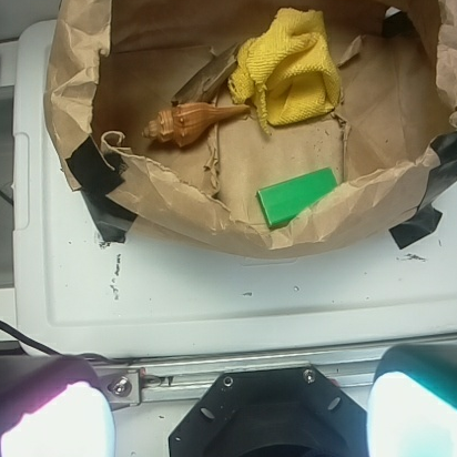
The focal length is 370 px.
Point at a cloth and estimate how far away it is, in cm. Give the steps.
Location: (285, 72)
Edge pixels: (229, 84), (328, 53)
Size in pixels = √((328 - 229)² + (84 - 53)²) = 104 px
Actual size ≈ 8.0 cm
Distance from the camera = focal length × actual size / size in pixels = 370 × 8.0 / 104 = 28.5 cm
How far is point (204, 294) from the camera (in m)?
0.293
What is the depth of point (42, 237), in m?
0.301
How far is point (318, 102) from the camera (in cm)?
28.7
